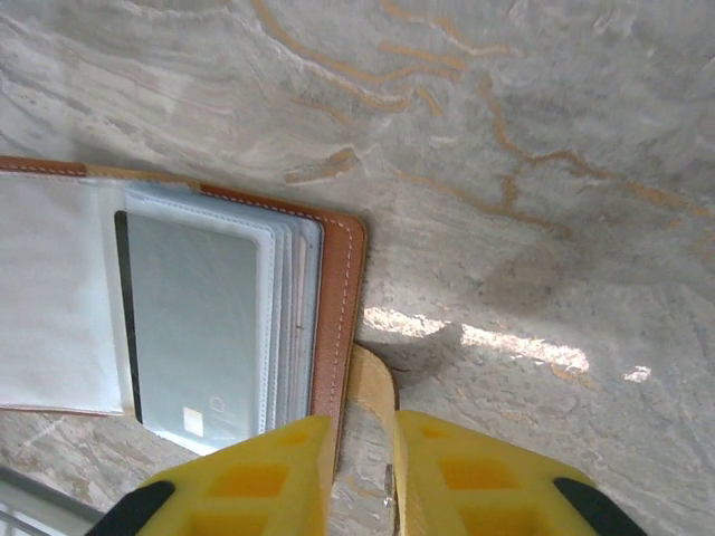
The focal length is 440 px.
[INFO] viewer distance to the spot at column 187, row 453: 192 mm
[INFO] shallower of the spot at column 170, row 429 and the spot at column 251, row 264: The spot at column 251, row 264
[INFO] sensor-to-spot at column 416, row 146 distance: 115 mm
[INFO] viewer distance to the spot at column 26, row 475: 253 mm
[INFO] farthest of the spot at column 269, row 456 and the spot at column 326, row 324: The spot at column 326, row 324
[INFO] range the spot at column 269, row 456 to the spot at column 416, row 146: 82 mm
